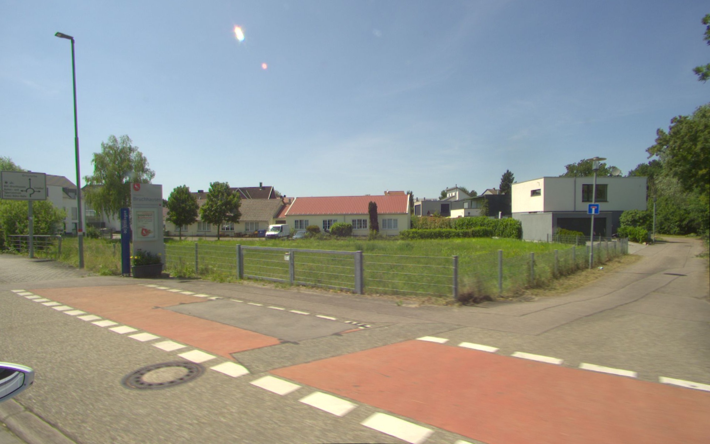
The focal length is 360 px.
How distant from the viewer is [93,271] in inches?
511

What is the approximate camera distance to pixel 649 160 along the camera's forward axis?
20.0 meters

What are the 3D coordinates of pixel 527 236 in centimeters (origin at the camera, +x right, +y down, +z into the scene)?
(1868, 84, 3939)

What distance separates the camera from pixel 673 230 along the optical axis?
182 ft

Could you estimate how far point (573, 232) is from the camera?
31967 millimetres

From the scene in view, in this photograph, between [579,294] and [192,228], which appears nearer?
[579,294]

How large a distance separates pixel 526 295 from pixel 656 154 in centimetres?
1607

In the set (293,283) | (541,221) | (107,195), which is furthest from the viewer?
(107,195)

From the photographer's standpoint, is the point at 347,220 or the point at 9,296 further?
the point at 347,220

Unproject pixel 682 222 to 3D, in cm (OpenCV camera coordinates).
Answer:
(4904, -90, 5452)

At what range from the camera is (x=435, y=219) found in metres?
64.5

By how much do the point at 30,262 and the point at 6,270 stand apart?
2.25 metres

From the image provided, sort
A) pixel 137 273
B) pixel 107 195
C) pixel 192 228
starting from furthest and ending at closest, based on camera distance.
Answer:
pixel 192 228, pixel 107 195, pixel 137 273

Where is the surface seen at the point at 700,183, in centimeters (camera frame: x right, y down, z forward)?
(1741, -218, 1830)

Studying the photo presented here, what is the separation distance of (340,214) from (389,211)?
26.5 feet

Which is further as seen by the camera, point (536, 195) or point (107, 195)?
point (107, 195)

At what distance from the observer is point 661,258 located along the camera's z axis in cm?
2419

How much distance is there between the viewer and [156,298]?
867cm

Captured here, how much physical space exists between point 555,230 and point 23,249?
40689 mm

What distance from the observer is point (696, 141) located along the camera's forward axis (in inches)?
724

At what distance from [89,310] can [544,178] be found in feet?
142

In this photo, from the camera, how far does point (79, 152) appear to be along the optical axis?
13451 mm

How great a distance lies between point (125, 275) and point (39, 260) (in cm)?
580
